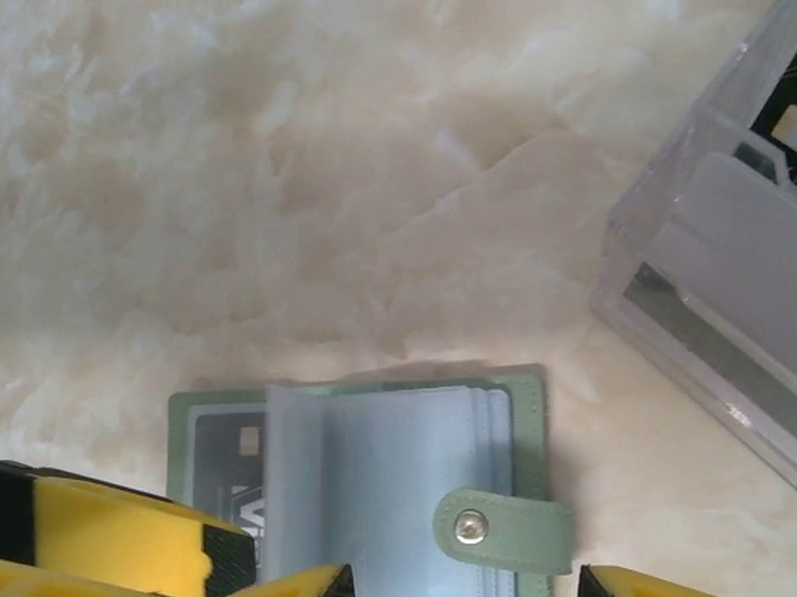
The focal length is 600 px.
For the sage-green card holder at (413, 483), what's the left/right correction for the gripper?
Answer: 0.017 m left.
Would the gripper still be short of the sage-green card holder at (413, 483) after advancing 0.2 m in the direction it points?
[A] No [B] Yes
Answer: [A] No
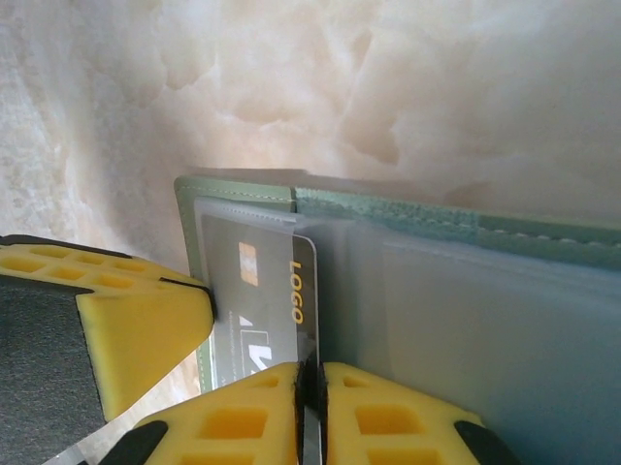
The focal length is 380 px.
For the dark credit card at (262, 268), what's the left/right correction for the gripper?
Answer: 0.013 m left.
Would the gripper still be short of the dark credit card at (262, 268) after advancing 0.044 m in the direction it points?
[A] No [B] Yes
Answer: [A] No
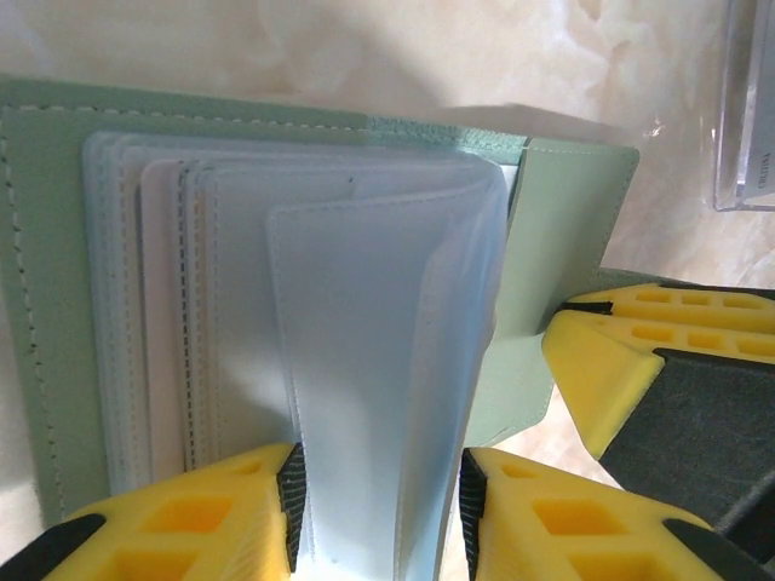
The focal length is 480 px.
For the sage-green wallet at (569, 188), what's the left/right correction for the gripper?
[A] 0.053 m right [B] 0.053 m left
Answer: [A] 0.053 m right
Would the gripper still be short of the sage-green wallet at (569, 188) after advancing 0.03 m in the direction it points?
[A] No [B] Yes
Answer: [B] Yes
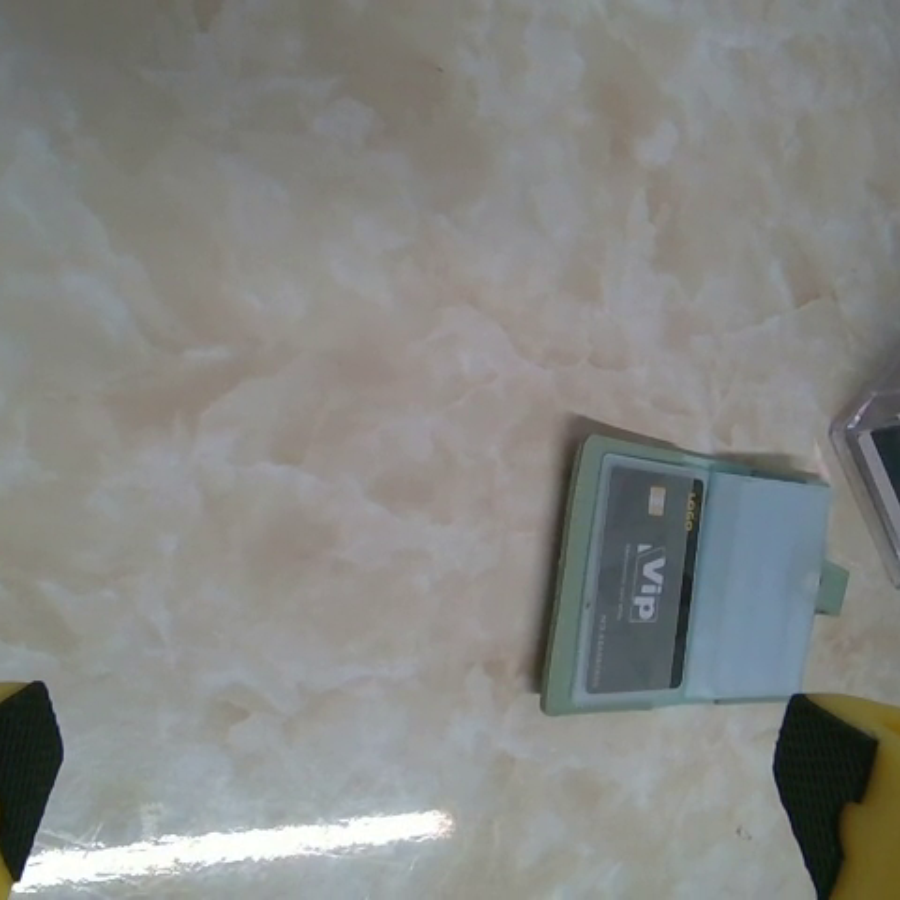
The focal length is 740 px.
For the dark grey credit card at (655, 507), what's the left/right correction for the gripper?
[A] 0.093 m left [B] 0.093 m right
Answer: [B] 0.093 m right
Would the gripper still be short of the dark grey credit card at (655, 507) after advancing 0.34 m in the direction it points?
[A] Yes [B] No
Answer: [B] No
